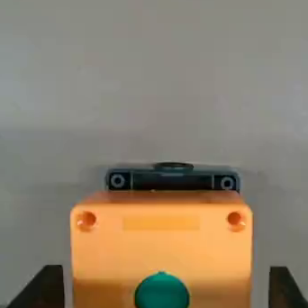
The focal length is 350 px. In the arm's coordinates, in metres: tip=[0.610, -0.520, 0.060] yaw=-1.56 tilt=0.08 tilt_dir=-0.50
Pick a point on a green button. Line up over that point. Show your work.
Green button: pixel (162, 296)
Spot straight below the gripper: (168, 271)
Gap right in the image ≈ -0.001 m
Gap up in the image ≈ -0.001 m
Image right, in the arm's axes = (cos(yaw), sin(yaw)) = (cos(-1.56), sin(-1.56)) = (0.011, -1.000)
Image up, in the arm's axes = (-sin(yaw), cos(yaw)) = (1.000, 0.011)
Move = gap right · image right + gap up · image up = -0.001 · (0.011, -1.000) + (-0.001) · (1.000, 0.011) = (-0.001, 0.001) m
Target = tip + move = (0.610, -0.520) + (-0.001, 0.001) = (0.609, -0.519) m
Length of the move = √((-0.001)² + 0.001²) = 0.001 m
Already lined up (within 0.02 m)? 0.001 < 0.02, so yes
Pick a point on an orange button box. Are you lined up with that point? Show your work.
Orange button box: pixel (160, 235)
Spot straight below the gripper: (168, 271)
Gap right in the image ≈ -0.002 m
Gap up in the image ≈ 0.023 m
Image right, in the arm's axes = (cos(yaw), sin(yaw)) = (cos(-1.56), sin(-1.56)) = (0.011, -1.000)
Image up, in the arm's axes = (-sin(yaw), cos(yaw)) = (1.000, 0.011)
Move = gap right · image right + gap up · image up = -0.002 · (0.011, -1.000) + 0.023 · (1.000, 0.011) = (0.023, 0.002) m
Target = tip + move = (0.610, -0.520) + (0.023, 0.002) = (0.633, -0.518) m
Length of the move = √(0.023² + 0.002²) = 0.023 m
Lined up (within 0.02 m)? 0.023 ≥ 0.02, so no
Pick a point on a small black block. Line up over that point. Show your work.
Small black block: pixel (172, 181)
Spot straight below the gripper: (168, 271)
Gap right in the image ≈ 0.001 m
Gap up in the image ≈ 0.037 m
Image right, in the arm's axes = (cos(yaw), sin(yaw)) = (cos(-1.56), sin(-1.56)) = (0.011, -1.000)
Image up, in the arm's axes = (-sin(yaw), cos(yaw)) = (1.000, 0.011)
Move = gap right · image right + gap up · image up = 0.001 · (0.011, -1.000) + 0.037 · (1.000, 0.011) = (0.037, -0.001) m
Target = tip + move = (0.610, -0.520) + (0.037, -0.001) = (0.647, -0.521) m
Length of the move = √(0.037² + (-0.001)²) = 0.037 m
Already lined up (within 0.02 m)? 0.037 ≥ 0.02, so no
